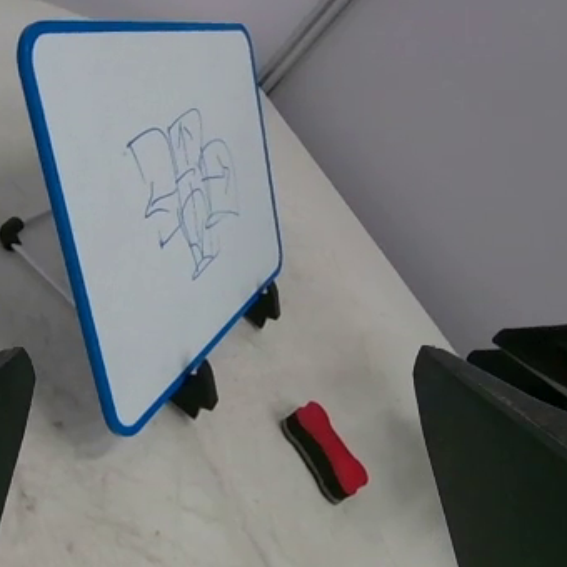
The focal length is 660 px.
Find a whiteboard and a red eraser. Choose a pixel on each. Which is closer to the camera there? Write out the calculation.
Whiteboard: at (145, 109), depth ≈ 37.8 cm
Red eraser: at (337, 472), depth ≈ 46.3 cm
Depths: 37.8 < 46.3
Answer: whiteboard
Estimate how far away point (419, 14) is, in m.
0.90
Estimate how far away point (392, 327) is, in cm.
75.3
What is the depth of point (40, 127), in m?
0.29
